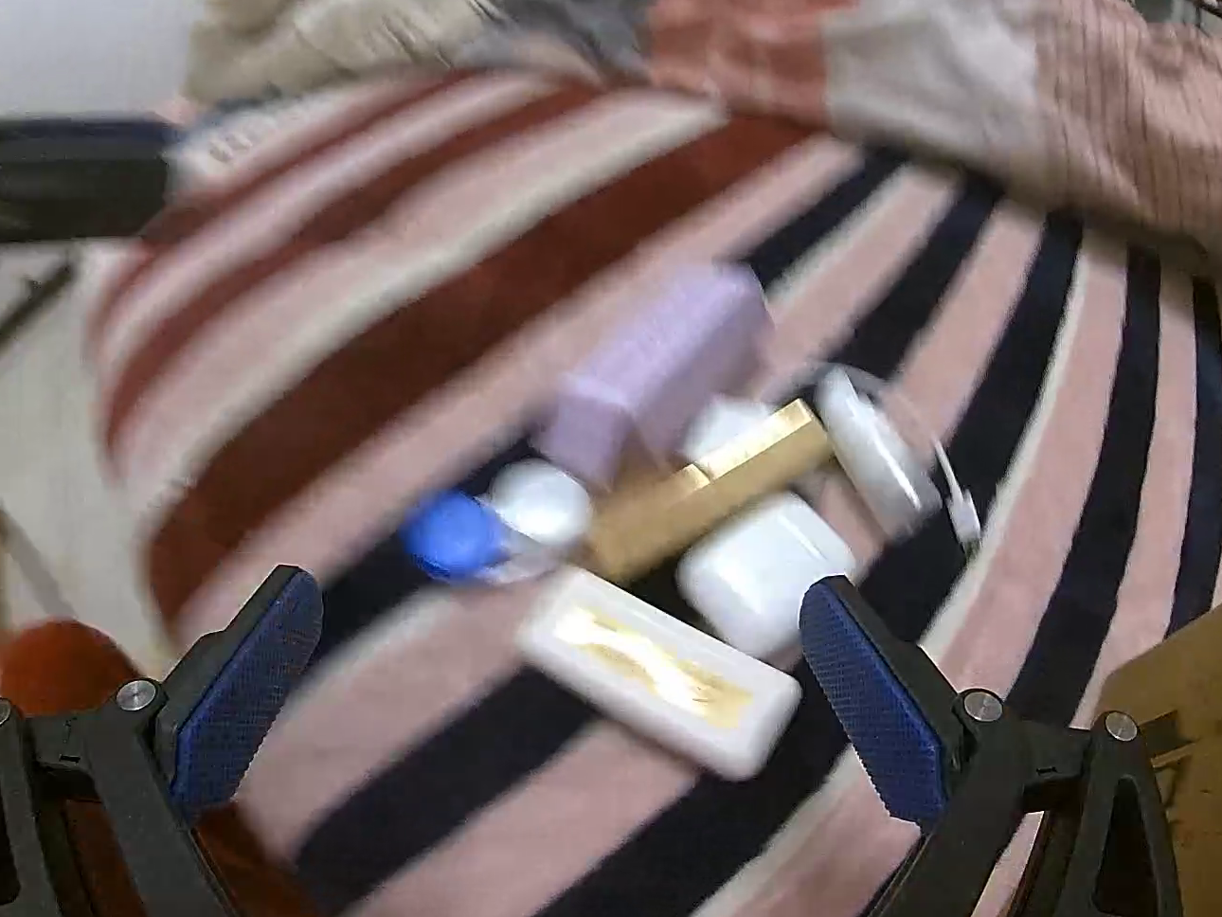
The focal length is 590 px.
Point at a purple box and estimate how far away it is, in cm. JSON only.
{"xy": [690, 344], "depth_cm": 20.0}
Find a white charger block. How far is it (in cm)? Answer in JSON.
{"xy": [648, 669], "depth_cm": 15.2}
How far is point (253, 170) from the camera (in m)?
0.43
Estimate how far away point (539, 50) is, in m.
0.45
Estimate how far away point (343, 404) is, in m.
0.24
